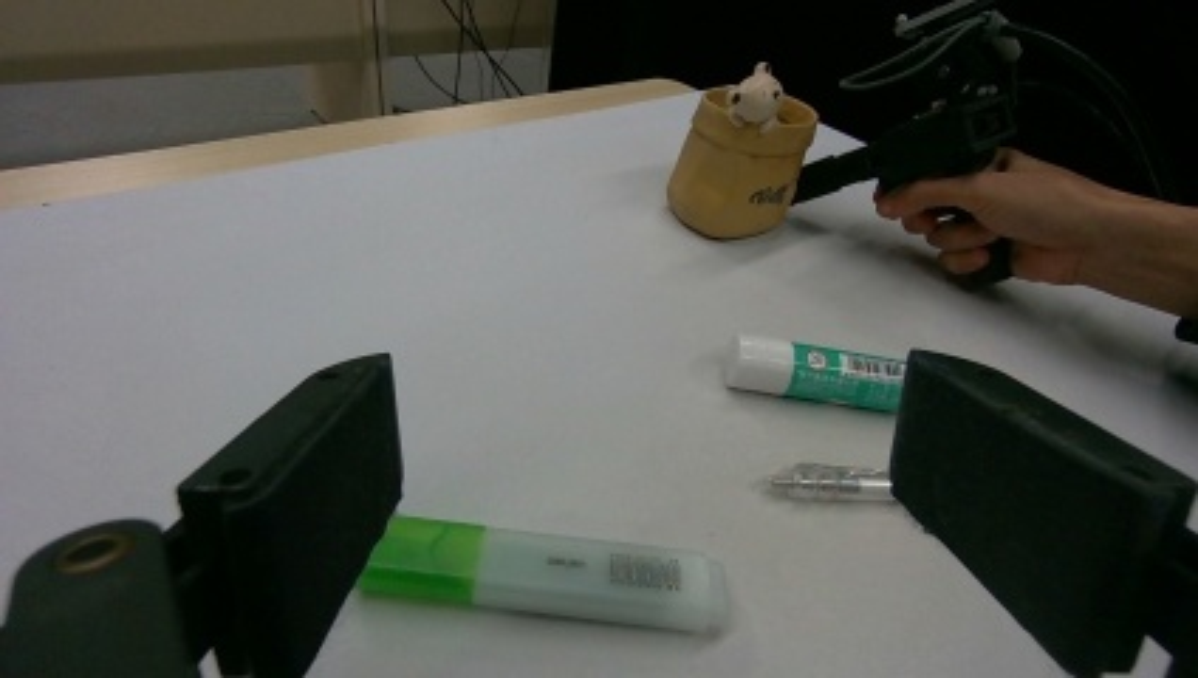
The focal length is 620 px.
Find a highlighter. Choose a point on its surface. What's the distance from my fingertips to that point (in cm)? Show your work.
Where the fingertips would meet: pixel (650, 380), depth ≈ 11.4 cm
Highlighter: pixel (459, 563), depth ≈ 19.1 cm
Forward = object depth − fingertip depth = 19.1 − 11.4 = 7.7 cm
Right of the fingertips ≈ -5.3 cm
Down from the fingertips ≈ 6.3 cm
Straight-line distance = √(forward² + right² + down²) = √(7.7² + (-5.3)² + 6.3²) = 11.3 cm
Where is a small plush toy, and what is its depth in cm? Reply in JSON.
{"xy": [755, 97], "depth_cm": 34.8}
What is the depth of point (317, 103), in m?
2.022
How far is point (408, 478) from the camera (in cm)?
23.0
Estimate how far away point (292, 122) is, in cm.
203.5
